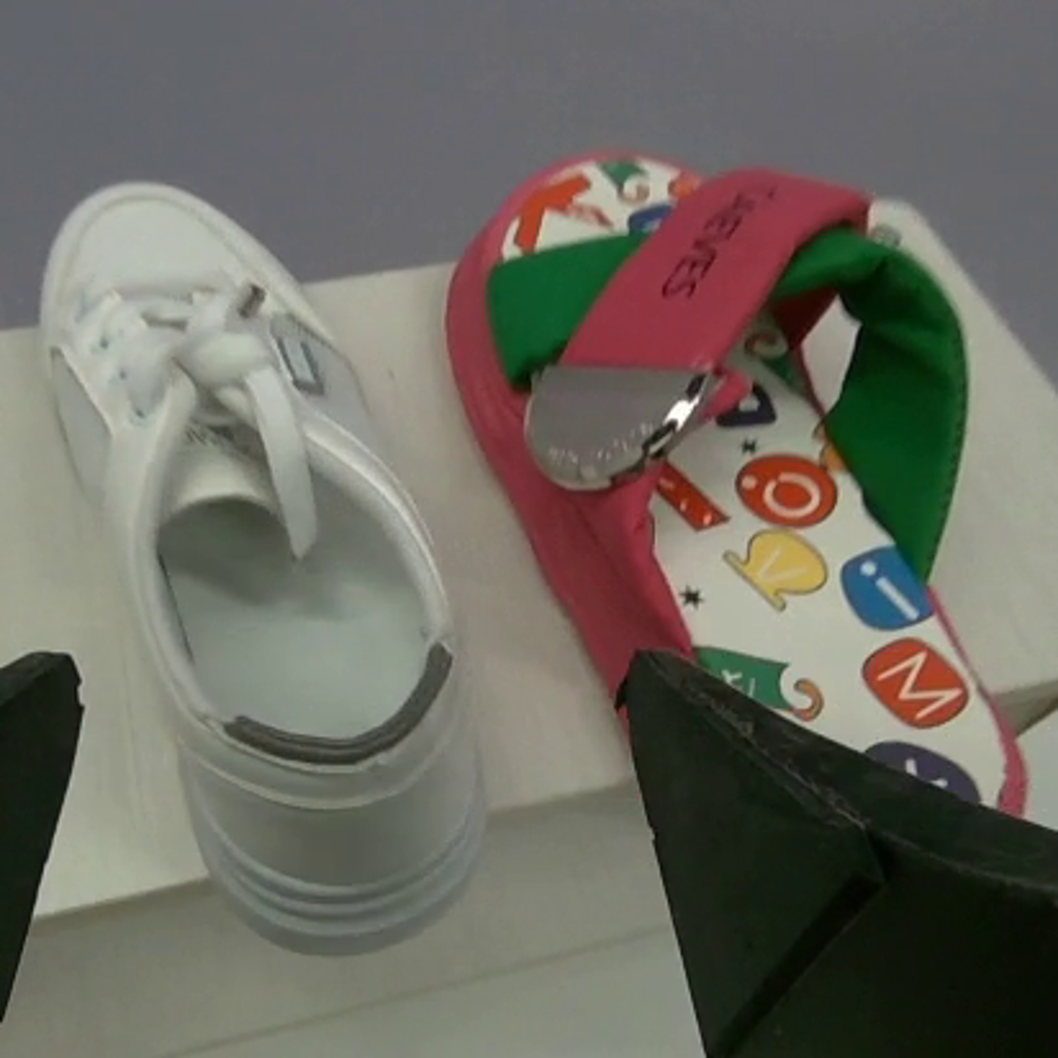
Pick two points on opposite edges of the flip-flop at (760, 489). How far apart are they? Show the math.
Physical size ~ 11.2 cm
Edges: (521, 525), (958, 461)
Apparent size = sqrt((958 - 521)**2 + (525 - 461)**2) = 442 px
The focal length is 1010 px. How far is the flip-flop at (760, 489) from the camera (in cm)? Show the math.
Distance from the camera = focal length * physical size / apparent size = 1010 * 11.2 / 442 = 25.6 cm
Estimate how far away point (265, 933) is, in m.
0.23
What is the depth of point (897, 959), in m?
0.07
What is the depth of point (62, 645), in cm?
27.6
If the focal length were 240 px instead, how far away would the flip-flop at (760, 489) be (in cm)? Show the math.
Distance from the camera = focal length * physical size / apparent size = 240 * 11.2 / 442 = 6.1 cm
